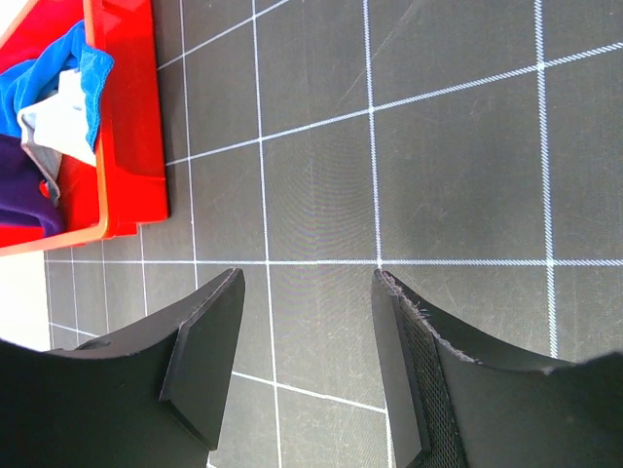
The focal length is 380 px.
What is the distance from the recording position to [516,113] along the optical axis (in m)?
0.215

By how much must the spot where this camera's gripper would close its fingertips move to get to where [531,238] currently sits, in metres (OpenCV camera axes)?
(0.126, -0.015, 0.064)

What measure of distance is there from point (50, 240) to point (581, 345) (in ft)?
1.634

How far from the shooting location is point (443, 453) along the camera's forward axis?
74 millimetres

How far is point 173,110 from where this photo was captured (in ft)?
1.347

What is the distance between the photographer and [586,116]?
0.641 feet

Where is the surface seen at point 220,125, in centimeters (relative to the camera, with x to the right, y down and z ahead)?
(-8.9, -10.4, 36.6)

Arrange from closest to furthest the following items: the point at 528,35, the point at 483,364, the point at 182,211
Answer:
the point at 483,364 → the point at 528,35 → the point at 182,211

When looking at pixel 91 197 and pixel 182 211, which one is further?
pixel 91 197

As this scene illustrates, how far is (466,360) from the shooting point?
0.067 metres

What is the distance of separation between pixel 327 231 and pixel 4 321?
2.164ft

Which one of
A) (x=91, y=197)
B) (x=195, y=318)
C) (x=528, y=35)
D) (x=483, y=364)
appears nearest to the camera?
(x=483, y=364)

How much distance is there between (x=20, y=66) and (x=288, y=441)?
0.607 m

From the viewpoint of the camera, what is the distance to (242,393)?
364 mm

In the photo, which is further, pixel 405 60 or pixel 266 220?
pixel 266 220

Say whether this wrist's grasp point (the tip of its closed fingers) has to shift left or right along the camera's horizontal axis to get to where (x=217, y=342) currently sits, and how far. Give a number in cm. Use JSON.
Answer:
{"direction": "left", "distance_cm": 2.4}

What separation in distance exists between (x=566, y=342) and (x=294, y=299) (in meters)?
0.191

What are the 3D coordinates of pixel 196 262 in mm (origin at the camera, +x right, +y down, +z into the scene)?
(-122, 30, 398)

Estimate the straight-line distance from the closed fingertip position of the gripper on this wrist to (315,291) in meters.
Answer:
0.159

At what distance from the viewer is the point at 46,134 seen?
1.392 ft

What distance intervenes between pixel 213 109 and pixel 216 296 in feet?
1.004

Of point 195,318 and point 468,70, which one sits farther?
point 468,70

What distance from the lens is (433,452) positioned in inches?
3.04

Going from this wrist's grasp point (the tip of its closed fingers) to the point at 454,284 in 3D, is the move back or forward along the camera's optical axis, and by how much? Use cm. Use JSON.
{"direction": "forward", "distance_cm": 9.1}

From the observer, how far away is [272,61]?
1.060 ft

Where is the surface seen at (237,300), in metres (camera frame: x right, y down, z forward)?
(-0.026, 0.023, 0.132)

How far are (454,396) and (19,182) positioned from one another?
26.12 inches
